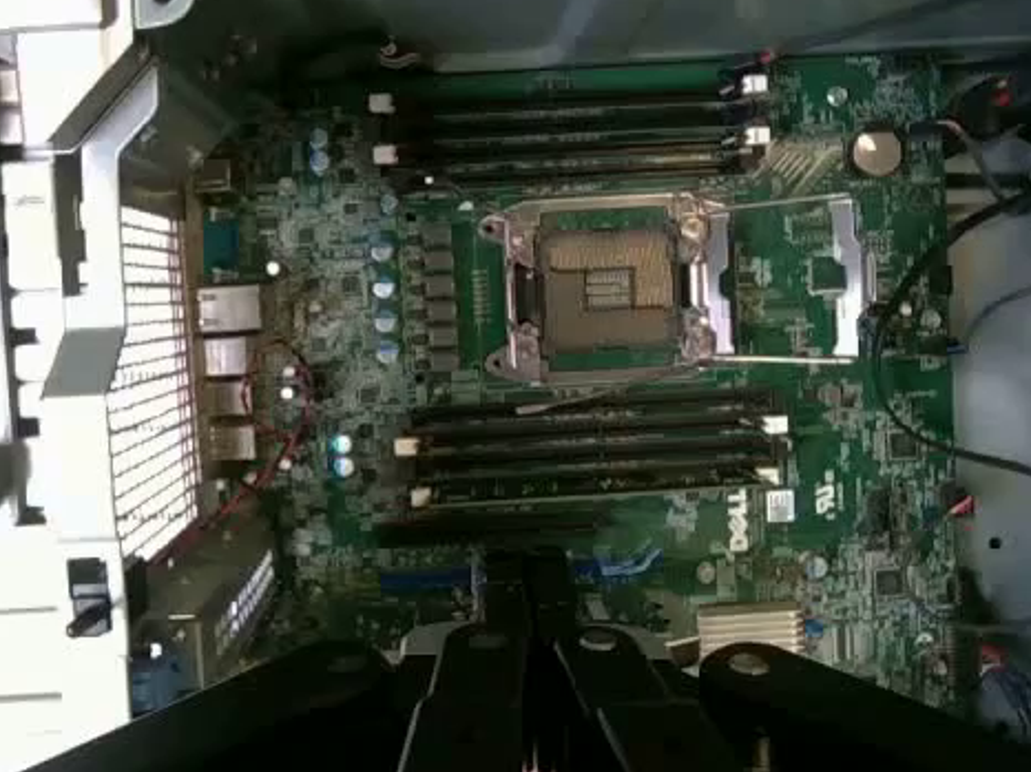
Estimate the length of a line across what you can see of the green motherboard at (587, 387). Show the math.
Physical span ≈ 25.9 cm
Edge pixels: (251, 397), (871, 380)
Apparent span = √((871 − 251)² + (397 − 380)²) = 620 px
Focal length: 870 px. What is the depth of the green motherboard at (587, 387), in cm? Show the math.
Depth = focal length × physical span ÷ apparent span = 870 × 25.9 ÷ 620 = 36.3 cm
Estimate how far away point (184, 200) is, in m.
0.331
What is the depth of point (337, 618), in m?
0.365
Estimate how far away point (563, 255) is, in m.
0.356
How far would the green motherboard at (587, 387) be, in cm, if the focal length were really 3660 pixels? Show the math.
Depth = focal length × physical span ÷ apparent span = 3660 × 25.9 ÷ 620 = 152.9 cm
